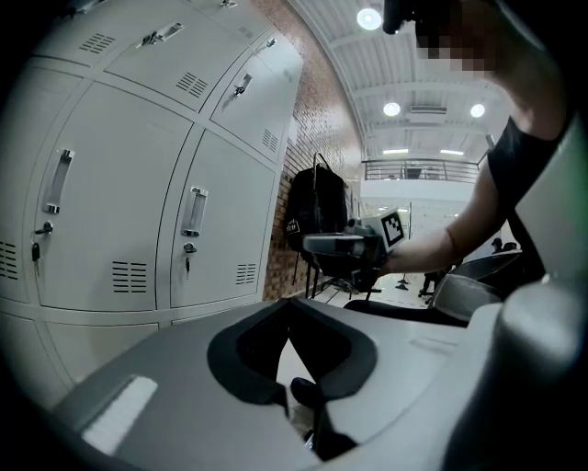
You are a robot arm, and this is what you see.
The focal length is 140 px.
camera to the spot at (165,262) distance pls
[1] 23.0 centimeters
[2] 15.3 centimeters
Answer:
1
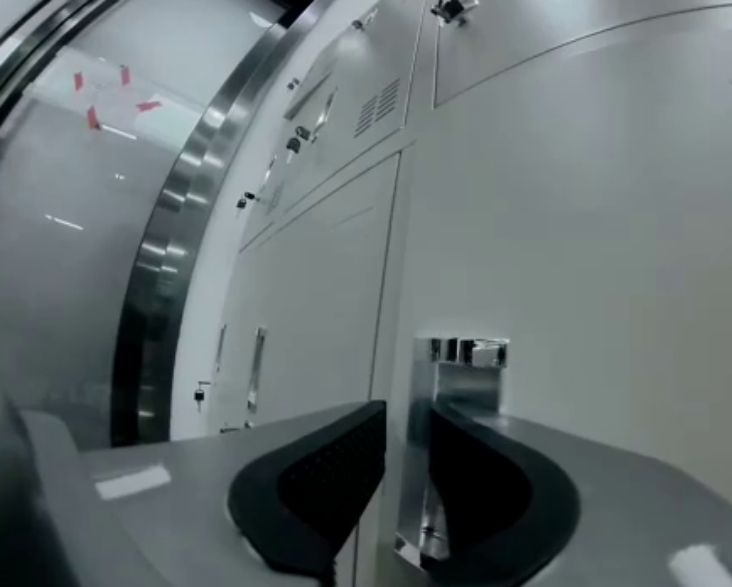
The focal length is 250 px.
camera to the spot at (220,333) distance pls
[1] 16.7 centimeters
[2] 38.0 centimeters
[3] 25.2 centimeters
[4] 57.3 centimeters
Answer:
4
